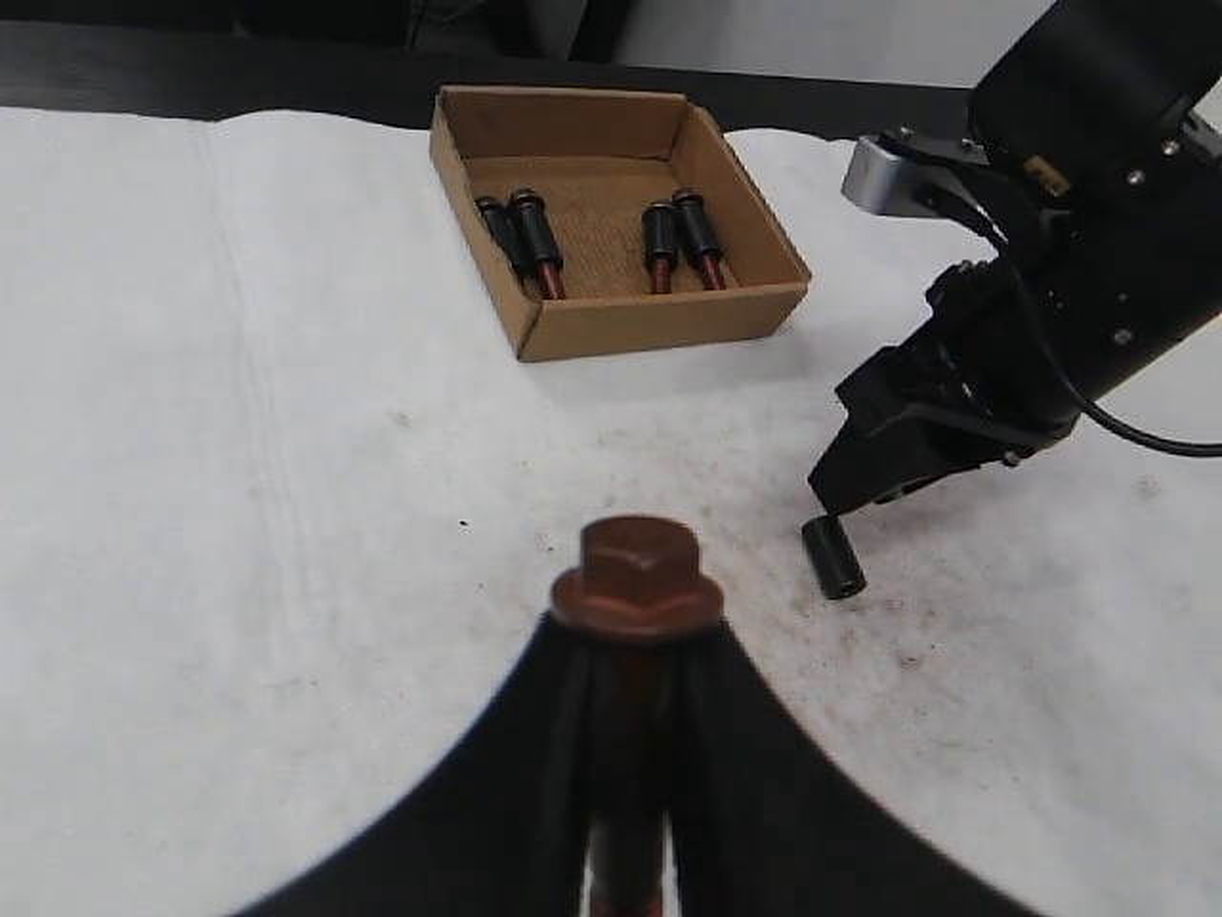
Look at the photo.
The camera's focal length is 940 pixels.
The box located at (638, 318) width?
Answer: Around 16.7 centimetres, I'd say.
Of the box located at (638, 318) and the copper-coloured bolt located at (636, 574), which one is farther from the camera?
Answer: That's the box.
